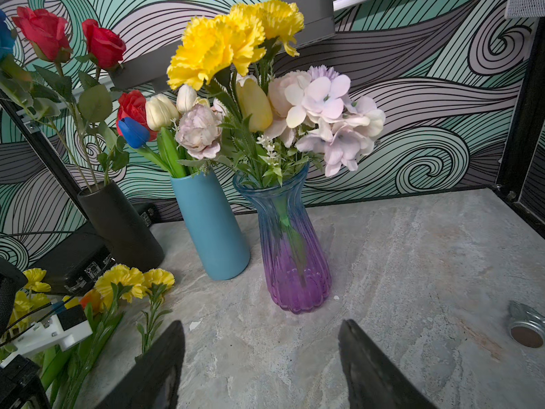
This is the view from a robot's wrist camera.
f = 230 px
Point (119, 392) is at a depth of 58 mm.
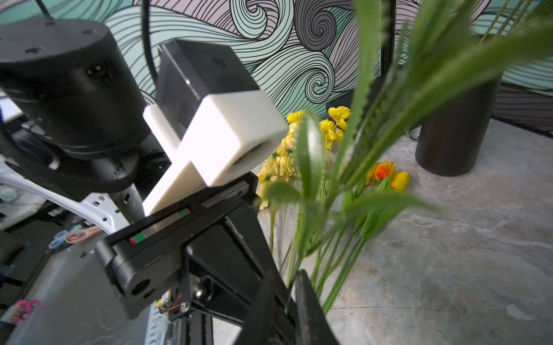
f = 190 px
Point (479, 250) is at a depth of 294 mm.
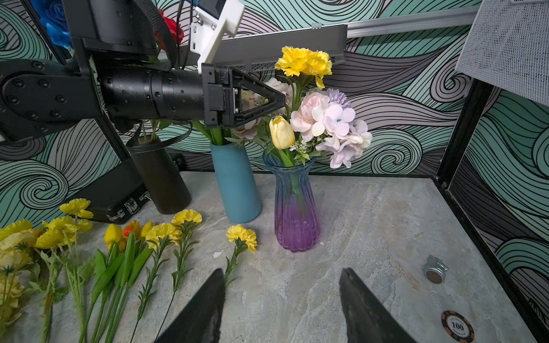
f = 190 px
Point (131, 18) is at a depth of 197 mm.
